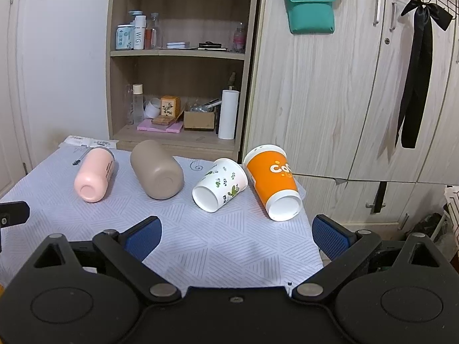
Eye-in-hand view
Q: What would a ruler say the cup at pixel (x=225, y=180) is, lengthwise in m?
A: 0.100 m
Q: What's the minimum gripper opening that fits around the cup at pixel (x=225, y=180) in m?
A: 0.060 m
